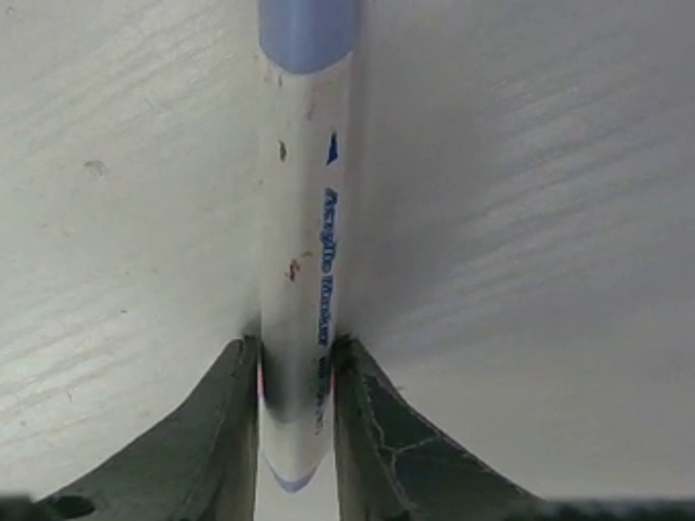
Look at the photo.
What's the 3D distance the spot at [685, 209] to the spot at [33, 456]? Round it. 6 inches
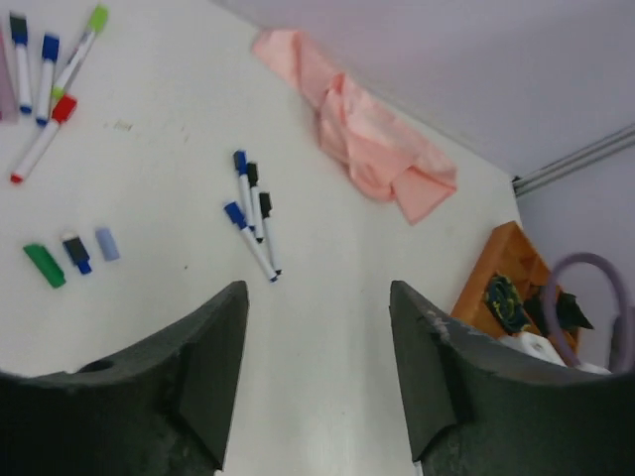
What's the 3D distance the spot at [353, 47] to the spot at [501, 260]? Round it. 18 inches
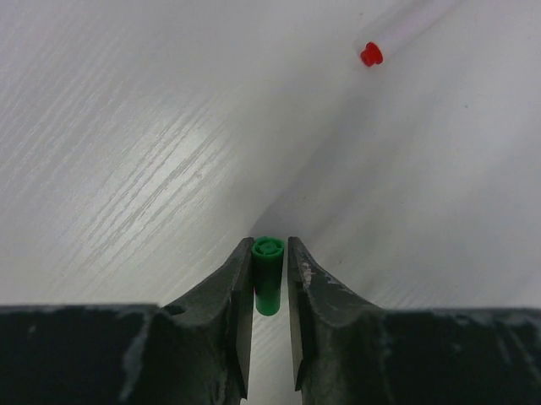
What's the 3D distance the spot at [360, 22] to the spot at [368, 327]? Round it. 5 inches
